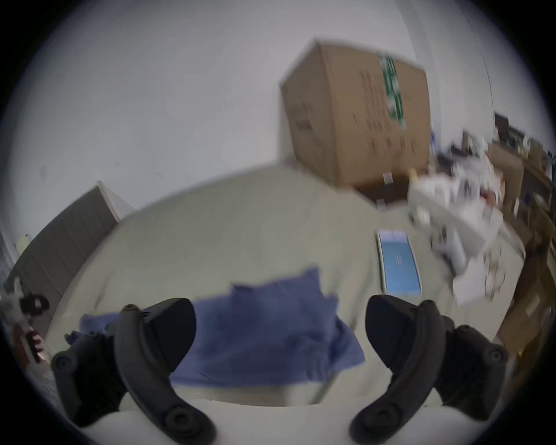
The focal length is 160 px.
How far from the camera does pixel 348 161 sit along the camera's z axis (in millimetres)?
491

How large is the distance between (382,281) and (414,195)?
0.305 meters

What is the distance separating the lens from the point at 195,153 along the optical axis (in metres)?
0.912

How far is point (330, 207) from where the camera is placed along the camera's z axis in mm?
452

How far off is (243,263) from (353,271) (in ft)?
0.718

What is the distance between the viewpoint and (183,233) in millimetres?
487

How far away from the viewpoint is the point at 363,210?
410 mm

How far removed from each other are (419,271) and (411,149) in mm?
548

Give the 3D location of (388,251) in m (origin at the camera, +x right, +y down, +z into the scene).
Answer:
(0.220, 0.058, 0.277)

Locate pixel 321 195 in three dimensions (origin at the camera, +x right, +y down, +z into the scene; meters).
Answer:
(0.141, -0.089, 0.518)

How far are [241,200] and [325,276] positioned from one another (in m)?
0.432

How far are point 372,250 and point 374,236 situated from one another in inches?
1.81

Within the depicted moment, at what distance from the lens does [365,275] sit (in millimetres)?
257

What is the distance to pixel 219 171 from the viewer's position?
3.317ft

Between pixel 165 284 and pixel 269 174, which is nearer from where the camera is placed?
pixel 165 284

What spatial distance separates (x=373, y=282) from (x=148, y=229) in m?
0.836

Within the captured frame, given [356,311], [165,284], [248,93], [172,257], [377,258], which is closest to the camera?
[356,311]

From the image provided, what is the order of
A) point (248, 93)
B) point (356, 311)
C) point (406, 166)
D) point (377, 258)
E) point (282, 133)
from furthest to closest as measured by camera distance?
point (282, 133) → point (248, 93) → point (406, 166) → point (377, 258) → point (356, 311)

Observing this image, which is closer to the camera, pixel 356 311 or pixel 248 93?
pixel 356 311

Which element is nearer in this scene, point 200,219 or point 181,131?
point 200,219

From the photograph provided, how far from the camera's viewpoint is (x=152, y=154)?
83.4 cm

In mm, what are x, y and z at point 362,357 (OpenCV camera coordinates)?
(108, 172, 146)

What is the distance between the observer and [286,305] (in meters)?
0.237
